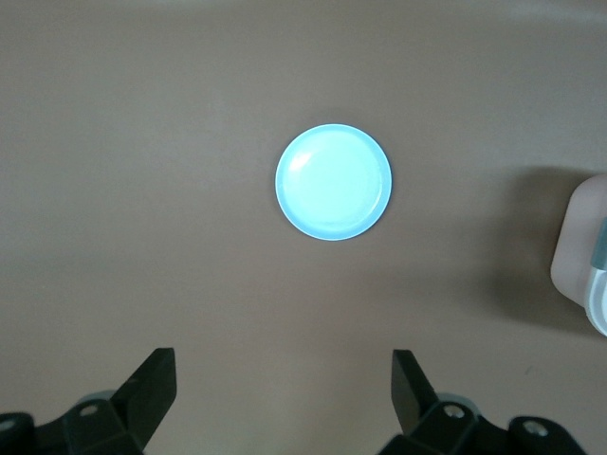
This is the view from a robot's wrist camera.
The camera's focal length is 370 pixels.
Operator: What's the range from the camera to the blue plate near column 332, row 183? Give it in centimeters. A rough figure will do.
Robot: Roughly 60 centimeters.
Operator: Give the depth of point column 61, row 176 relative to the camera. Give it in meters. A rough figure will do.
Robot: Roughly 0.65 meters.
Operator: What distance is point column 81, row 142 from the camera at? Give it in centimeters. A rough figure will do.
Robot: Roughly 64 centimeters.
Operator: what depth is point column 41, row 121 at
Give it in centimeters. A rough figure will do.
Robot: Roughly 64 centimeters.
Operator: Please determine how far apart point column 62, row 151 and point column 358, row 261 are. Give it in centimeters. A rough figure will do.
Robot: Roughly 55 centimeters.
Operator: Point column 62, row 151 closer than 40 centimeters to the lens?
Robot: No.
